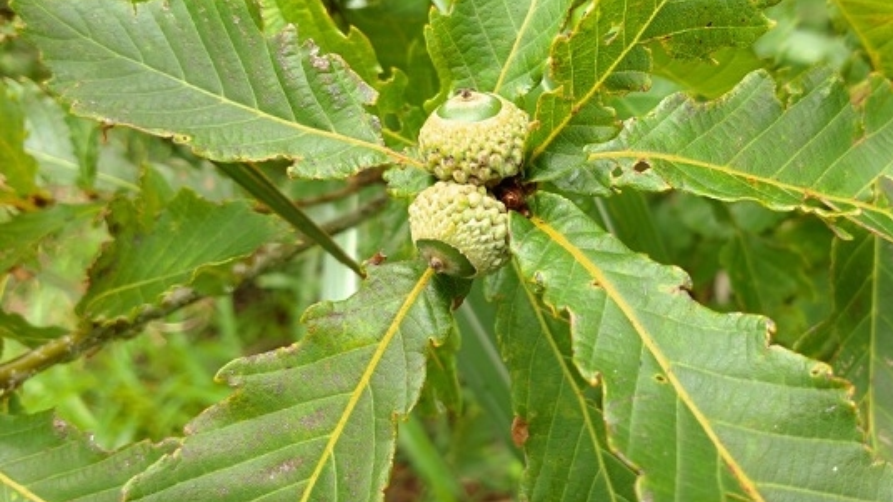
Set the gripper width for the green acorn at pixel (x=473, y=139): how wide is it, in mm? 19 millimeters
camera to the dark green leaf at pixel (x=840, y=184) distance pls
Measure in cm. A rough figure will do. 23 centimeters
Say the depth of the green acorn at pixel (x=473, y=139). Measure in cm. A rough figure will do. 23 centimeters
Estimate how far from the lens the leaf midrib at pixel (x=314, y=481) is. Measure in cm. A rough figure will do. 22 centimeters
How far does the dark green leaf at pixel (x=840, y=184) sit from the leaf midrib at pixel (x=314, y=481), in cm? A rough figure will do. 10 centimeters
